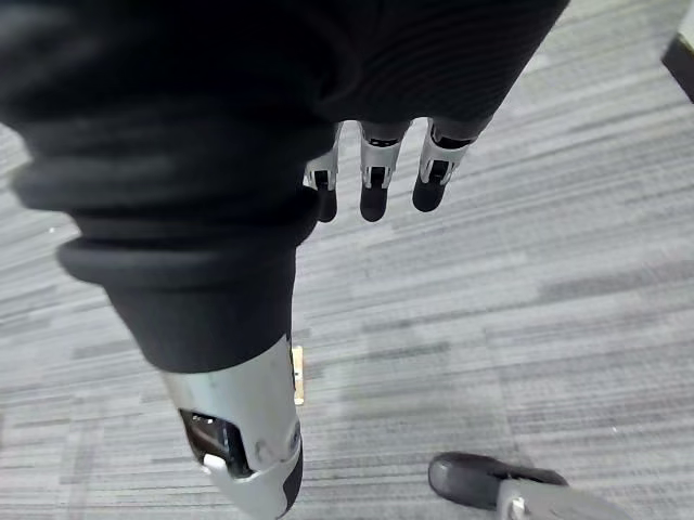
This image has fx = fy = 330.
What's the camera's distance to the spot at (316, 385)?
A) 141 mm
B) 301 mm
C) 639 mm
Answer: C)
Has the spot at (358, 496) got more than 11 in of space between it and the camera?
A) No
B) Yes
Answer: B)
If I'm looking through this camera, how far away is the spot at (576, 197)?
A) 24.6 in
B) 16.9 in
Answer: A)
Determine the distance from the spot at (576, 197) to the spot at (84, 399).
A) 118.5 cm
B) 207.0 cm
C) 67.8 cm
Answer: A)
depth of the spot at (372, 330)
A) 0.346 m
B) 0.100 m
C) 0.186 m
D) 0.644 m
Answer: D)
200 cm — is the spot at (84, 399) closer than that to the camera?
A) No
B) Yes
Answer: B)
